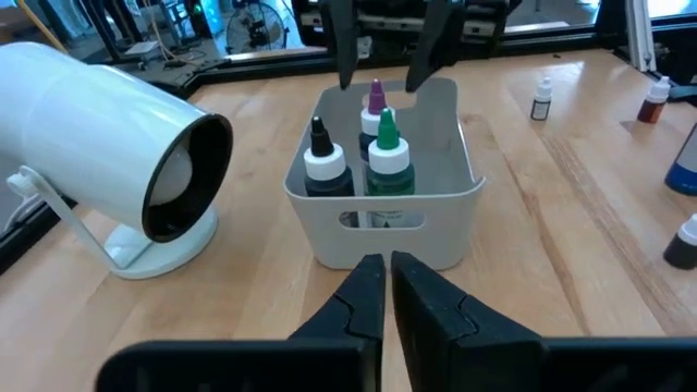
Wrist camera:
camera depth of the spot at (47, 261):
32.6 cm
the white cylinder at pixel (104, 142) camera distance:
21.6 cm
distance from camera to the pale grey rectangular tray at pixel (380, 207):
21.9 cm
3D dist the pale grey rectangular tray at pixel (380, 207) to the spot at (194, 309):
16.3 cm
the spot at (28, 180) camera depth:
21.9 cm
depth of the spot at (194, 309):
26.3 cm
